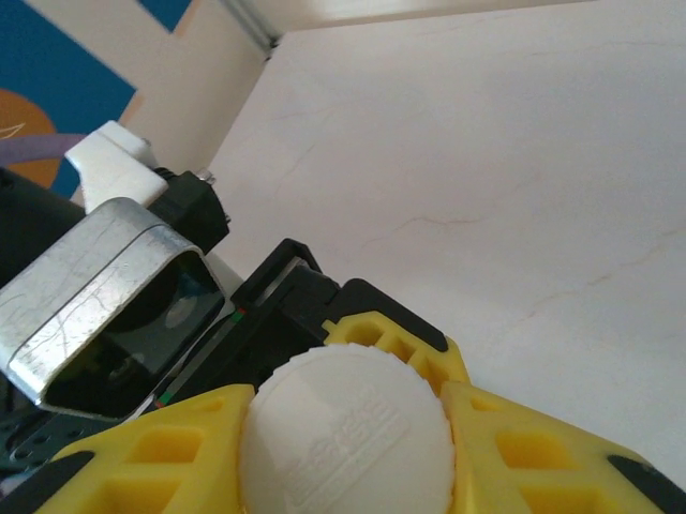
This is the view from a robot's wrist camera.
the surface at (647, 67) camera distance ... 15.4 inches
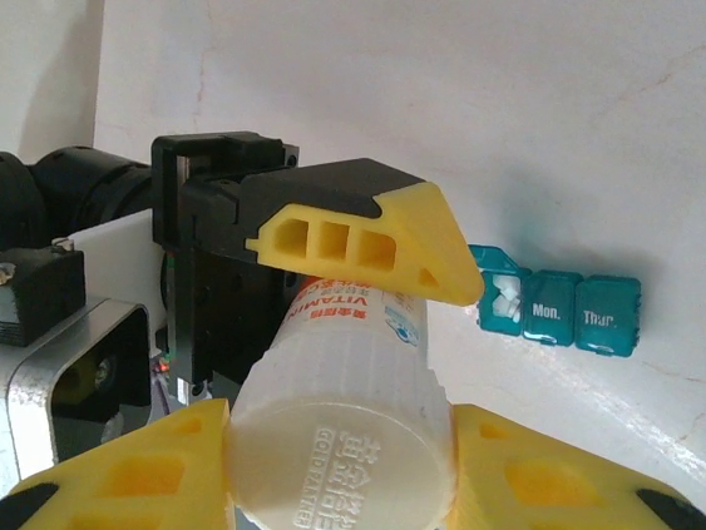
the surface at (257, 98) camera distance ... 16.5 inches
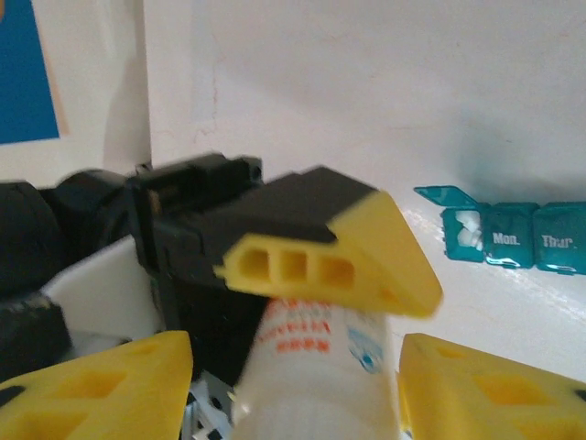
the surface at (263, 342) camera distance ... 3.9 inches
